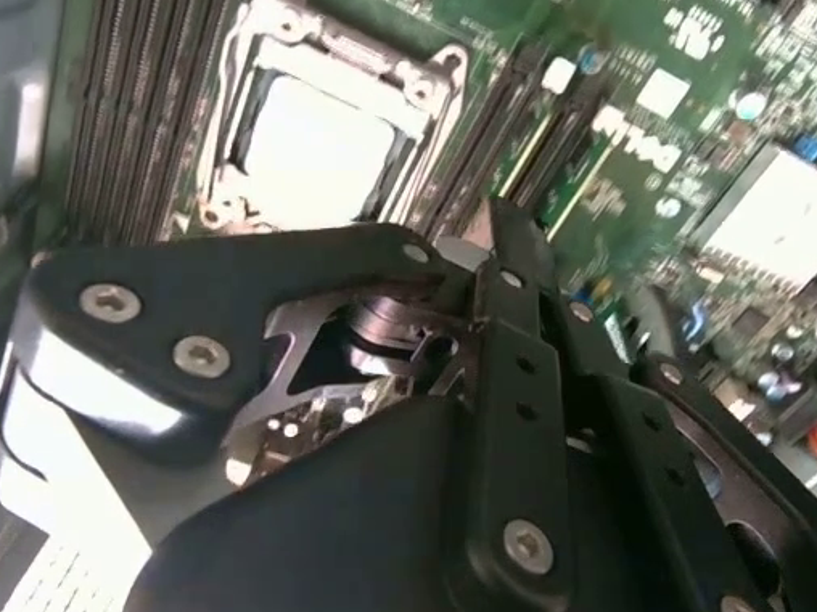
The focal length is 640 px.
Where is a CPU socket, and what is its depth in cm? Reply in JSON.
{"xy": [330, 127], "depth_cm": 21.4}
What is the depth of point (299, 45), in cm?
20.1
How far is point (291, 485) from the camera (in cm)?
6.9
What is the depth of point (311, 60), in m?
0.203
